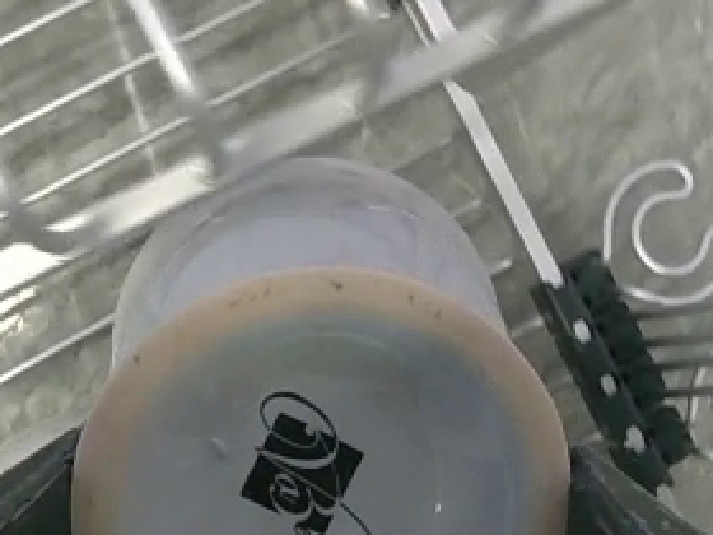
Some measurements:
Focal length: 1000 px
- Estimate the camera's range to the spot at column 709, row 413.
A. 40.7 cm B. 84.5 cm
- A
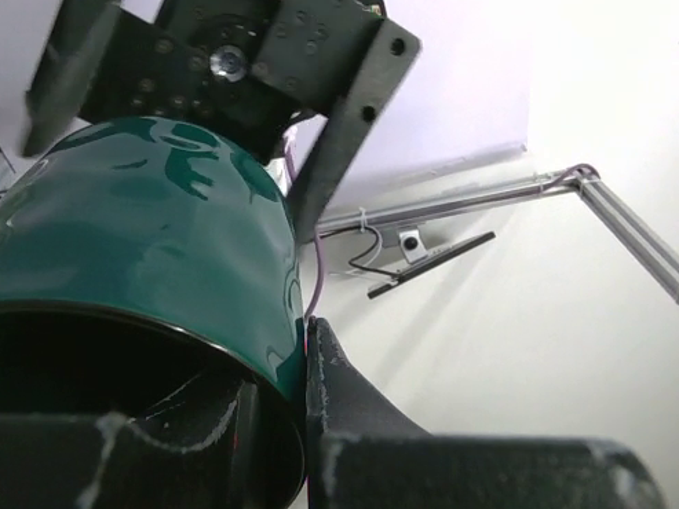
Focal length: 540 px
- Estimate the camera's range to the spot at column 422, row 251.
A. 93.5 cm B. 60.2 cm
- A
